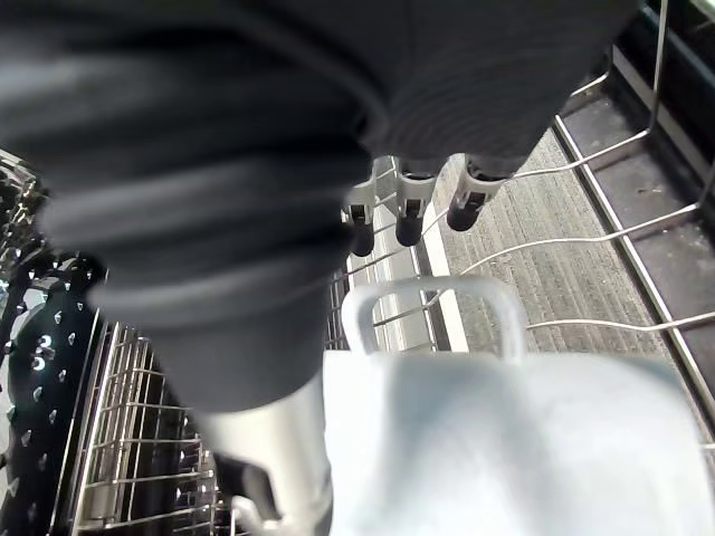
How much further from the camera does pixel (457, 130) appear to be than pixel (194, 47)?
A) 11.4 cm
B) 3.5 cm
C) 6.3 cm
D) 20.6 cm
B)

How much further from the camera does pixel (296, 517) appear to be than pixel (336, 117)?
2.1 cm

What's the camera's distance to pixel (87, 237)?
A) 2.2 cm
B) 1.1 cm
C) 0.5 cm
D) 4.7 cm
D)

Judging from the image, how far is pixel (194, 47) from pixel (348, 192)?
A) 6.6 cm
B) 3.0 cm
B)

